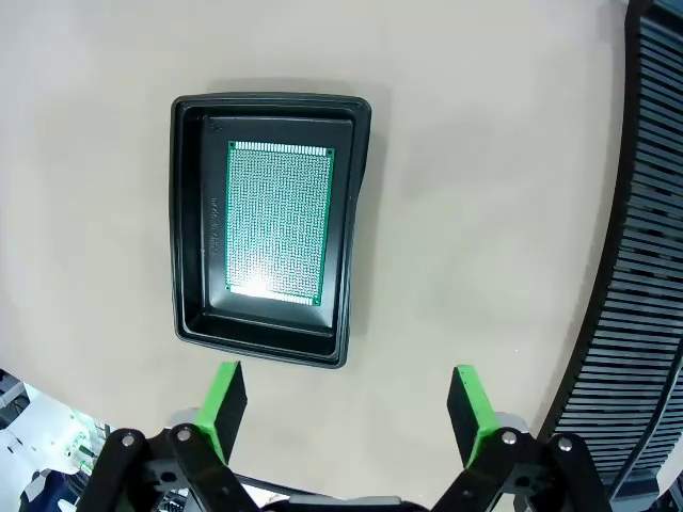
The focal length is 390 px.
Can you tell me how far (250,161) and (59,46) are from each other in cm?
25.7

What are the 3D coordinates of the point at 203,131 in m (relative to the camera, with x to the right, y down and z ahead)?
(-0.103, -0.102, 0.264)

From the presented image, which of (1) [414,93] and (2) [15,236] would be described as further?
(2) [15,236]

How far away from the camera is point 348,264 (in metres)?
0.25

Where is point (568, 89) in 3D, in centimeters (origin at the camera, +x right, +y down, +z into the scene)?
(15.9, -12.5, 21.4)

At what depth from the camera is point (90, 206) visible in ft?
1.00

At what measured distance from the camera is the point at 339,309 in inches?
10.34

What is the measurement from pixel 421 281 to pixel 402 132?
0.350 feet

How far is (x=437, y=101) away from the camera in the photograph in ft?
0.77

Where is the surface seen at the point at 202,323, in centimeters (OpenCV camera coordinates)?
(-11.4, 4.7, 29.9)

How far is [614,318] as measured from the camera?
237 millimetres

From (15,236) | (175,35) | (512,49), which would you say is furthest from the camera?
(15,236)

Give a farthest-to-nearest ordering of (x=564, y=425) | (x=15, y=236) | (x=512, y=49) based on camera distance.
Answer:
1. (x=15, y=236)
2. (x=564, y=425)
3. (x=512, y=49)

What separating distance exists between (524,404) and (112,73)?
1.520 ft

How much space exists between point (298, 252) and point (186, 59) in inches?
7.01

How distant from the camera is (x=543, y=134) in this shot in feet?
0.75

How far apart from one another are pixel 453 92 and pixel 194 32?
20.0cm

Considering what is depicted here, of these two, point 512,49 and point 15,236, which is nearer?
point 512,49

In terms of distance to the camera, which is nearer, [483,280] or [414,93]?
[414,93]

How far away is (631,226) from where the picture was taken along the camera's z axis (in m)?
0.22

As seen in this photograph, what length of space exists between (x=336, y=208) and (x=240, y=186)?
0.07m

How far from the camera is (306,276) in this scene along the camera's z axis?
289 millimetres

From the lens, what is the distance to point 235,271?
298 mm
